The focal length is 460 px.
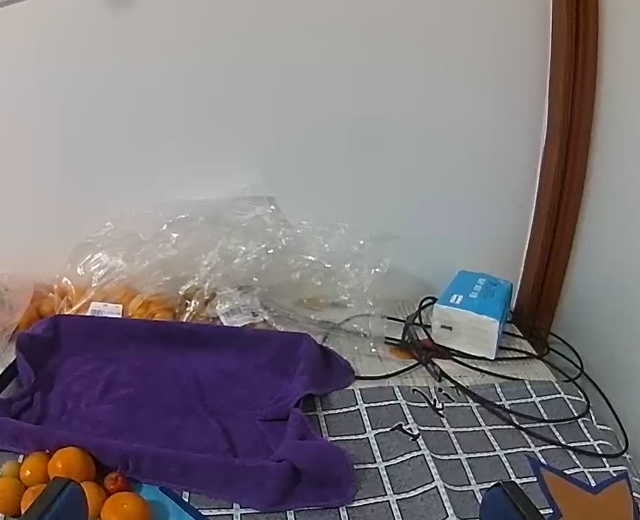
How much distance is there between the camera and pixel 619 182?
51.8cm

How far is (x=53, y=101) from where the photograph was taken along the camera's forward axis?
0.545 metres

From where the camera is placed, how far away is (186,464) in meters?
0.326

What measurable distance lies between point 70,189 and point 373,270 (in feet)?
1.449

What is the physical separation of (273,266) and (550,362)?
399 mm

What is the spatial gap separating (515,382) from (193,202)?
47.8 cm

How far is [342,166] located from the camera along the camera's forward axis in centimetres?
63.1

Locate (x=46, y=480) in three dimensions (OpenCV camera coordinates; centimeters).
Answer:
(-22.7, 17.4, 30.1)

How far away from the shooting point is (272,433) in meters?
0.393

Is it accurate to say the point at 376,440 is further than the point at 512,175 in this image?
No

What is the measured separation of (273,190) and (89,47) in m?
0.333

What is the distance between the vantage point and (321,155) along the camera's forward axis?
62.3 cm

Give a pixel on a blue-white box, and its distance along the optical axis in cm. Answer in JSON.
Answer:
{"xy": [471, 303], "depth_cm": 56.0}

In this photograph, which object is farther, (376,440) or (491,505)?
(376,440)

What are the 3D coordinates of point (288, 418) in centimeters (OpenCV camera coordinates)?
(-2.8, 13.9, 39.1)

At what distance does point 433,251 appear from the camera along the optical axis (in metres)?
0.686

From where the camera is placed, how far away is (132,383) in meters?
0.451

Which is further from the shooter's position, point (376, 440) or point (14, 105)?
point (14, 105)
